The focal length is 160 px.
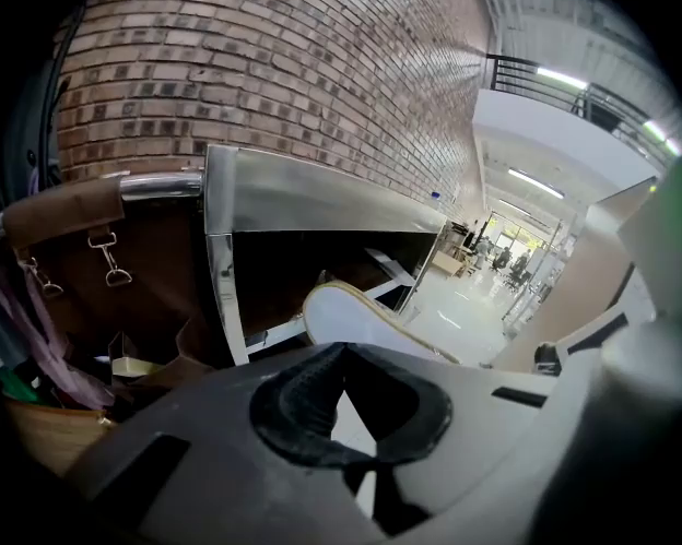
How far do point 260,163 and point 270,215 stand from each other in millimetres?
54

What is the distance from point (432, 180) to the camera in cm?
144.1

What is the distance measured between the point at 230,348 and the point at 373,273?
55.3 centimetres

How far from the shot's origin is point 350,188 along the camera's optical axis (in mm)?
210

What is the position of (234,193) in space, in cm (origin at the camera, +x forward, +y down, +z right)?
(12.6, -7.1, -9.7)

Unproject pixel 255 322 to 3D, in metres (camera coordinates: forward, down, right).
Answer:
(0.319, 0.107, -0.180)

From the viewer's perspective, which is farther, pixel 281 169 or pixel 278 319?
pixel 278 319

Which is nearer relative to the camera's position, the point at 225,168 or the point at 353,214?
the point at 225,168

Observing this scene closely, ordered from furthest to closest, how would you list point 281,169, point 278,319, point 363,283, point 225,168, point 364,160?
point 364,160, point 363,283, point 278,319, point 281,169, point 225,168

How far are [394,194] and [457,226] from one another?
338.4cm

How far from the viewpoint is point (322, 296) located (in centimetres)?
28.7

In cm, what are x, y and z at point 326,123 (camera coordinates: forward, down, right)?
(56.1, -64.3, -6.6)

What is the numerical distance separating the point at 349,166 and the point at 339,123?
220 millimetres

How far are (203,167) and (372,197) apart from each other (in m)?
0.23

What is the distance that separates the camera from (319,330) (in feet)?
0.88

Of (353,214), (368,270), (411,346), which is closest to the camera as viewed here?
(411,346)

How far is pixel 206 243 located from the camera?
0.13 metres

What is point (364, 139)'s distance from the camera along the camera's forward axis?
2.368ft

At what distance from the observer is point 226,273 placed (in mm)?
163

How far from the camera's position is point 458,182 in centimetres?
206.0

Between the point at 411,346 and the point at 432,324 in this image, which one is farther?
the point at 432,324

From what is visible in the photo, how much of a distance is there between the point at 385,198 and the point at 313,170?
15.6 centimetres

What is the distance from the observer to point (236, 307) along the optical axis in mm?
193
